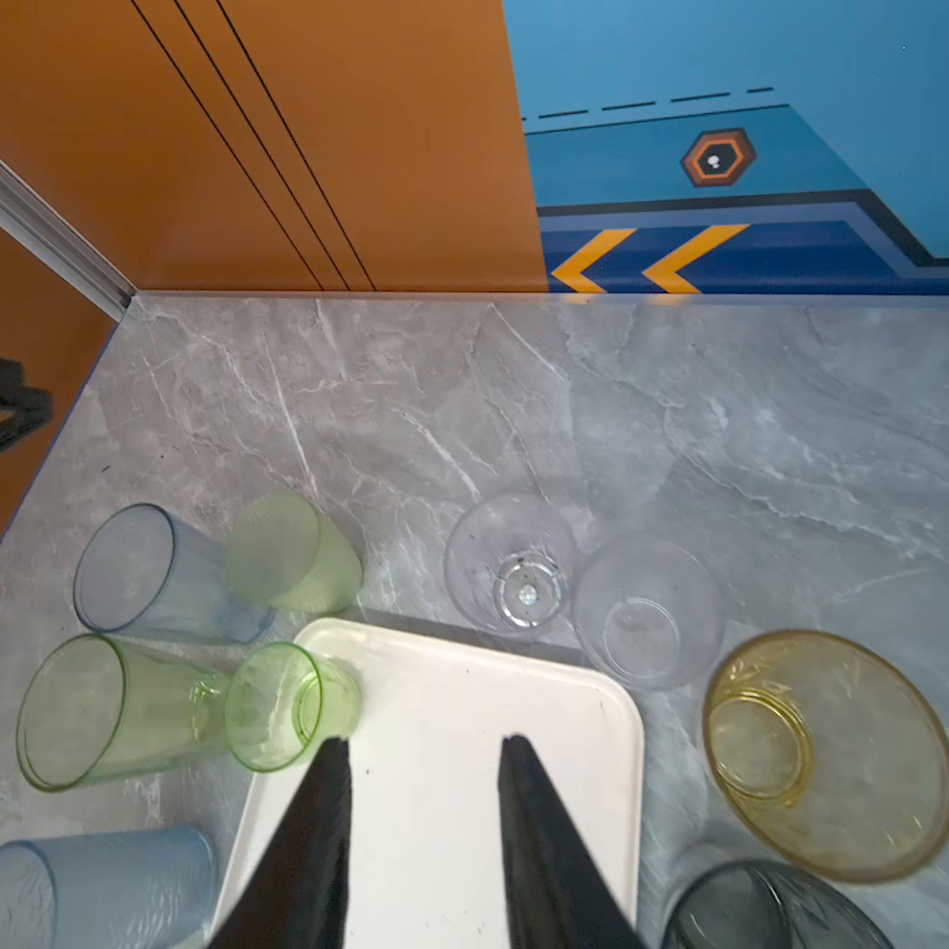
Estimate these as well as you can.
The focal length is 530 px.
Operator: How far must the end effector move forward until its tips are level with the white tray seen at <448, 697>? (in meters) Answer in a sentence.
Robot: Along where the gripper points, the separation between its tips and the white tray seen at <448, 697> is 0.213 m.
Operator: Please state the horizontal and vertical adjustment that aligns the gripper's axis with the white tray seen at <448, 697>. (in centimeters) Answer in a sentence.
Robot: To line the gripper up with the white tray seen at <448, 697> in its own frame, it should move 1.4 cm right and 23.4 cm down.
